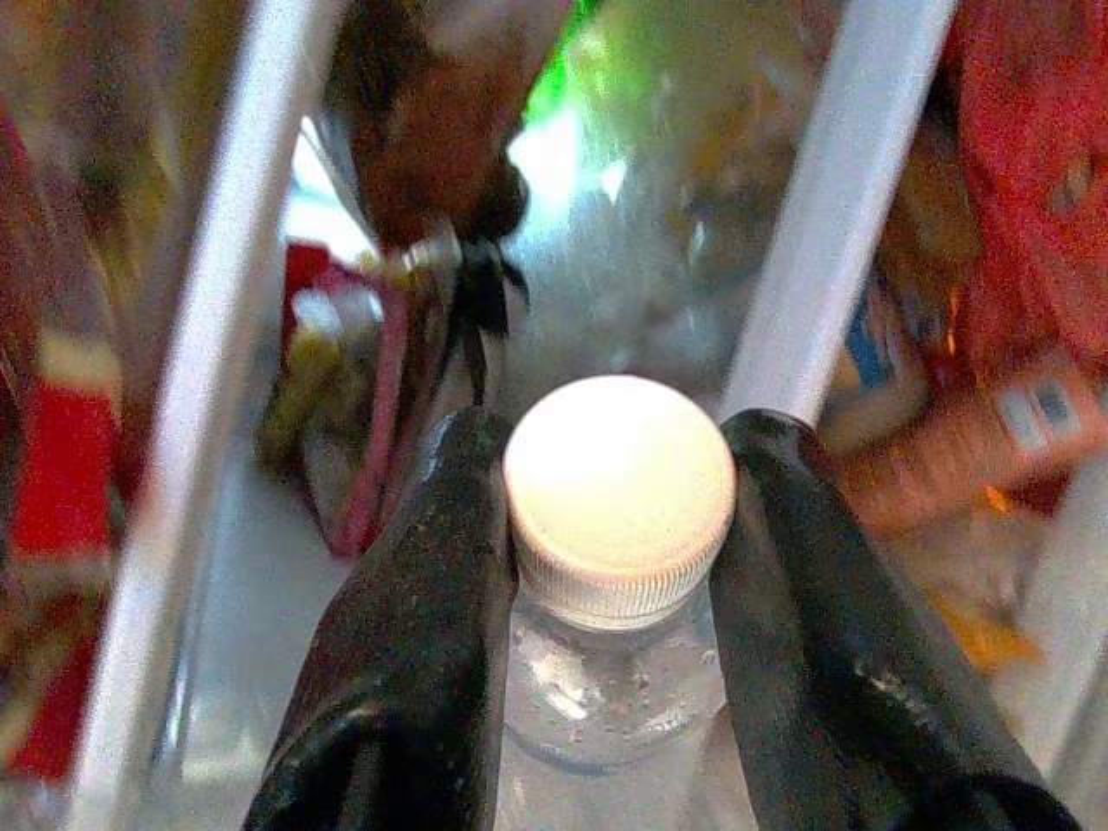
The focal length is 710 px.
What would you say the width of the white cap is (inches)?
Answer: 1.0 inches wide.
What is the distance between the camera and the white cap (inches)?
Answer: Somewhere near 3.3 inches.
